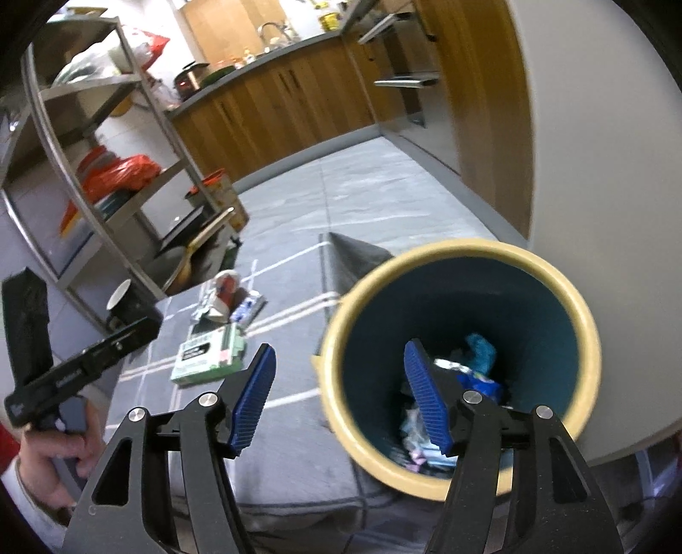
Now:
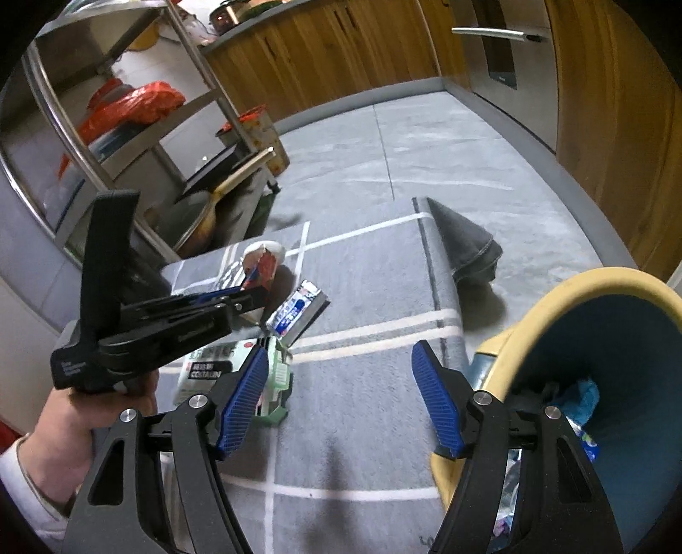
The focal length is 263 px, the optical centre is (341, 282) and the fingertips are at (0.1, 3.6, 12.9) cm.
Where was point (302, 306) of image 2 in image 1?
[250, 304]
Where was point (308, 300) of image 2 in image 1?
[254, 301]
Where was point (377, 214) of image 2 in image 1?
[297, 247]
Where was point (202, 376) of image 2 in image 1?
[191, 356]
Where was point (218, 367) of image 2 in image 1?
[202, 347]
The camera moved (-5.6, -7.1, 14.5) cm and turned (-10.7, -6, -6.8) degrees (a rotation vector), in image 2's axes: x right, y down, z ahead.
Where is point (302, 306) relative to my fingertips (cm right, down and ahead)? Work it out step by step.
Same point in image 1: (250, 304)
Lens distortion: small
Corrected for the turn = (250, 304) rotated by (10.7, 6, 6.8) degrees = (280, 246)
Parallax in y = 246 − 306 = -60 px
Pixels from centre = 246 − 282 = -36 px
Depth = (focal length × move down − pixels from centre × move ahead) / parallax = (263 × (-7.1) − (-36) × 14.5) / (-60) = (-1867.3 − (-522)) / (-60) = -1345.3 / (-60) = 22.4 cm
Right of the camera = (x − centre x) × depth / focal length = (302 − 341) × 22.4 / 263 = -3.3 cm
Down from the camera = (y − centre y) × depth / focal length = (306 − 282) × 22.4 / 263 = 2.0 cm
Offset = (right, down, depth) − fingertips = (-3.3, 2.0, 22.4) − (0.1, 3.6, 12.9) = (-3.4, -1.6, 9.5) cm
Would the fingertips close on that exact spot? no
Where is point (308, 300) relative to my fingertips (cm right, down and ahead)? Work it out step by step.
Same point in image 1: (254, 301)
Lens distortion: small
Corrected for the turn = (254, 301) rotated by (10.7, 6, 6.8) degrees = (284, 243)
Parallax in y = 243 − 300 = -57 px
Pixels from centre = 243 − 282 = -39 px
Depth = (focal length × move down − pixels from centre × move ahead) / parallax = (263 × (-7.1) − (-39) × 14.5) / (-57) = (-1867.3 − (-565.5)) / (-57) = -1301.8 / (-57) = 22.8 cm
Right of the camera = (x − centre x) × depth / focal length = (308 − 341) × 22.8 / 263 = -2.9 cm
Down from the camera = (y − centre y) × depth / focal length = (300 − 282) × 22.8 / 263 = 1.6 cm
Offset = (right, down, depth) − fingertips = (-2.9, 1.6, 22.8) − (0.1, 3.6, 12.9) = (-3.0, -2.0, 9.9) cm
Would the fingertips close on that exact spot? no
